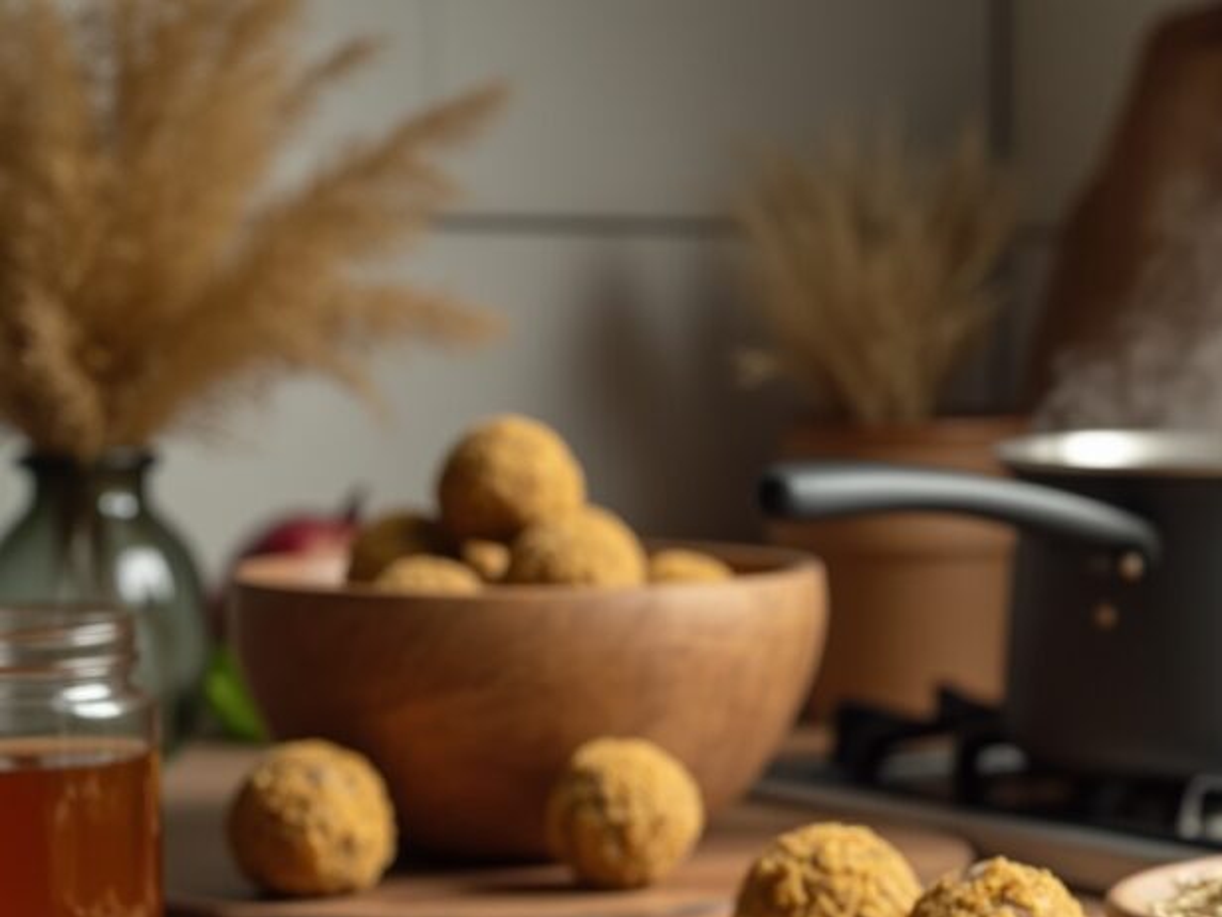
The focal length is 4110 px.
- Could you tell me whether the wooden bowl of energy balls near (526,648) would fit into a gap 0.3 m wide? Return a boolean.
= true
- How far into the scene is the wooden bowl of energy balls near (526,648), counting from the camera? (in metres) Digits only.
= 1.21
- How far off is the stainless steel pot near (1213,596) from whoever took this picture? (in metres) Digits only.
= 1.26
